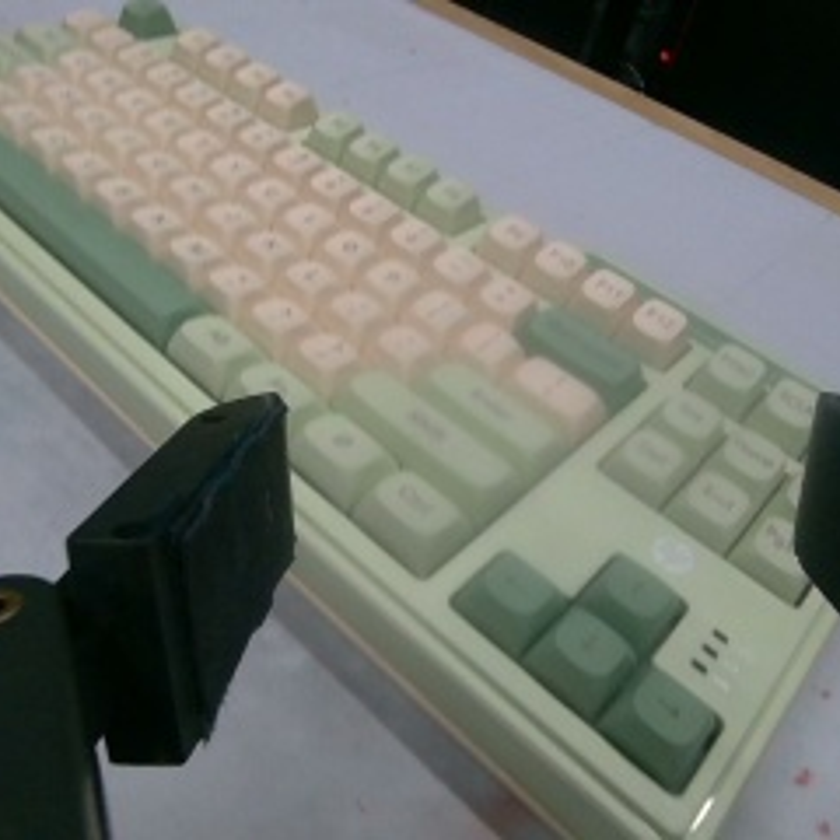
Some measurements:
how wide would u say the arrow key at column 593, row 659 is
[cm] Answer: 1.7 cm.
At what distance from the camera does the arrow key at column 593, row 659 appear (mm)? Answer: 149 mm.
